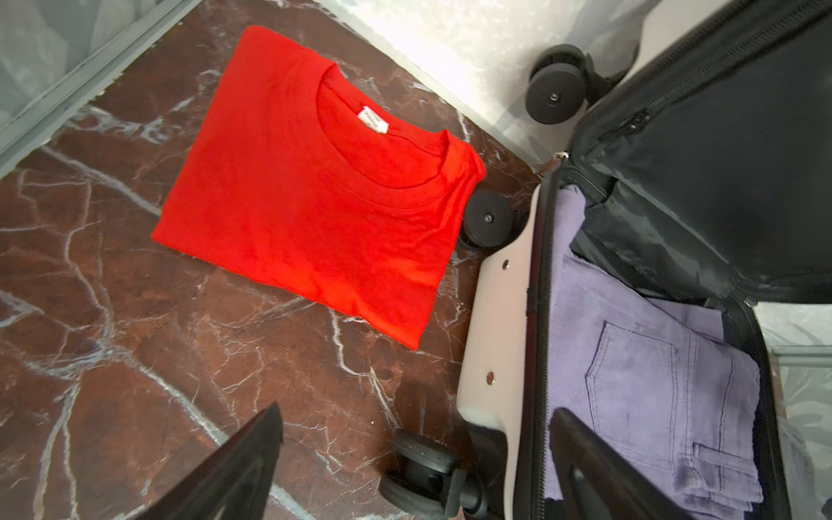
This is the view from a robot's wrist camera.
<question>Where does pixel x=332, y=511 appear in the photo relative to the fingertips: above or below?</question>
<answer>below</answer>
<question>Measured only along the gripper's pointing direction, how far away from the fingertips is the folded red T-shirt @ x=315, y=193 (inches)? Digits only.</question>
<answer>7.8</answer>
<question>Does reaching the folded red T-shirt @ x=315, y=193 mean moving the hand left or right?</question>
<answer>left</answer>
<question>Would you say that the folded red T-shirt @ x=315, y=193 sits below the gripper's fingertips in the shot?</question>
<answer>no</answer>
